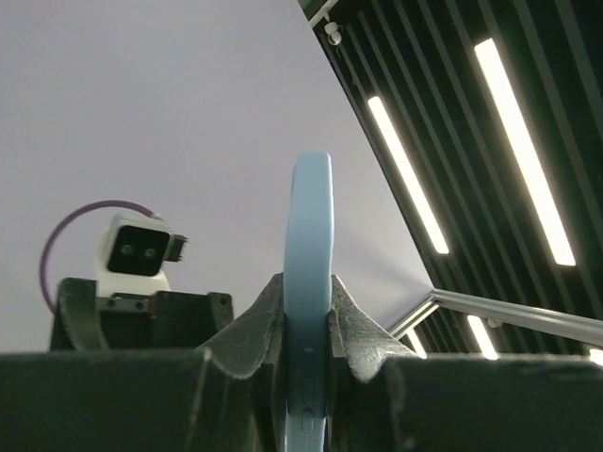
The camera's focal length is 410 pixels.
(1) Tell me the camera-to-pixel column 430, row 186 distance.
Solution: about 272 cm
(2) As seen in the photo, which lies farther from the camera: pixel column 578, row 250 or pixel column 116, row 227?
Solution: pixel column 578, row 250
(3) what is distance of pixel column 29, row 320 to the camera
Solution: about 72 cm
